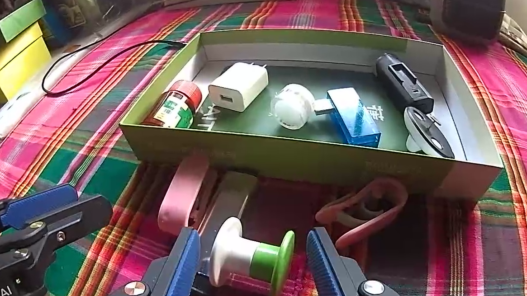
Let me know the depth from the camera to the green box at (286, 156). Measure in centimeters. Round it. ~15 centimeters.
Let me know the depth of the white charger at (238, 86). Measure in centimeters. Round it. ~20 centimeters.
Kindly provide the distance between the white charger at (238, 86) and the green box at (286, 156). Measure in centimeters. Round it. ~8 centimeters.
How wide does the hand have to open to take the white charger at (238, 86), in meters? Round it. ~0.05 meters.
